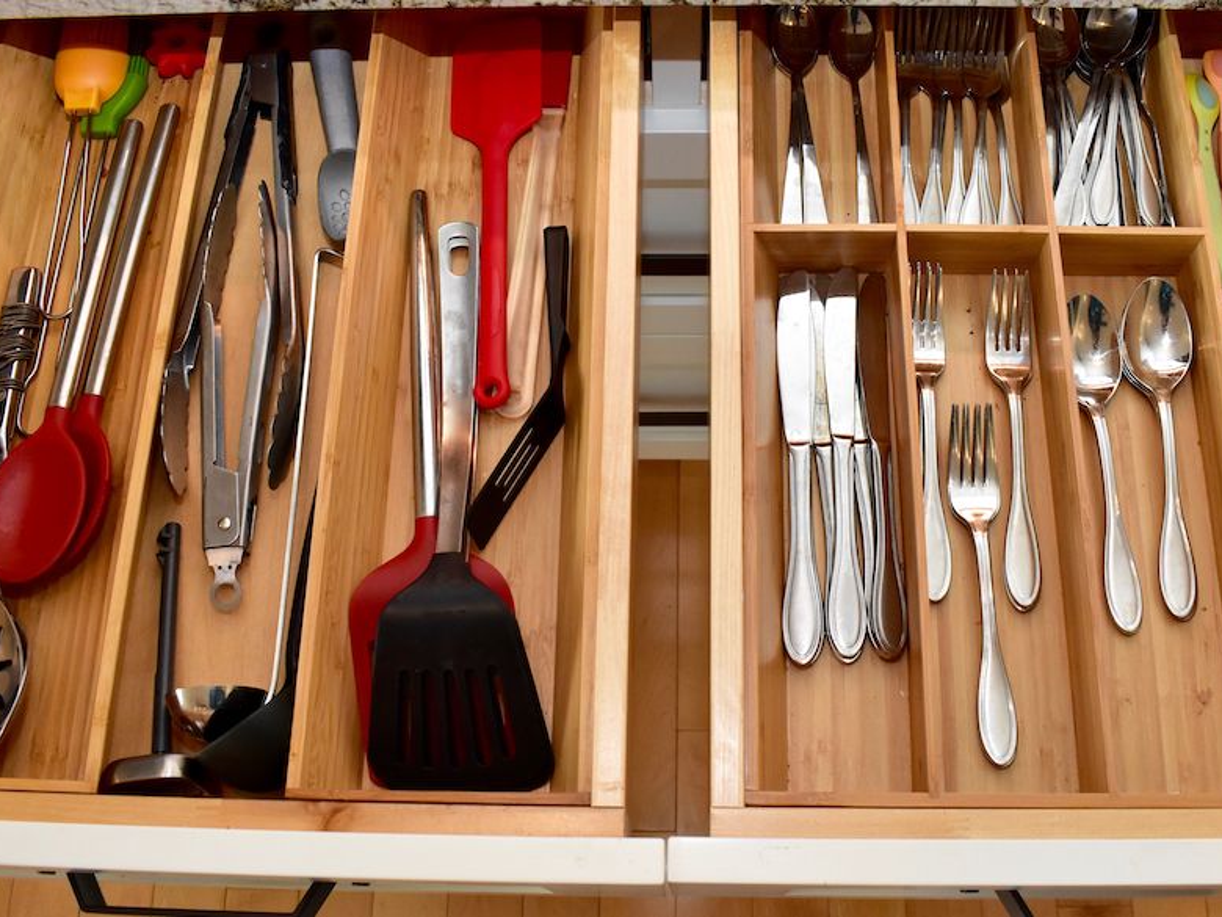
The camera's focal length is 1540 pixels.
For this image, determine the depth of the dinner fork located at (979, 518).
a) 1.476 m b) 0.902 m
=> b) 0.902 m
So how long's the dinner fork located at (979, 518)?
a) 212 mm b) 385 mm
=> a) 212 mm
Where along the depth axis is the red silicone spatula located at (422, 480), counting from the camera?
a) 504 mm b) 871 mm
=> b) 871 mm
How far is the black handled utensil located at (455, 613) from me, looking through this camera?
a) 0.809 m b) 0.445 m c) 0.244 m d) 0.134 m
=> a) 0.809 m
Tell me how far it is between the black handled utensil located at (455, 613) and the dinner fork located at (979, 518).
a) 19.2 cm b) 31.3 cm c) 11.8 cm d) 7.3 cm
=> b) 31.3 cm
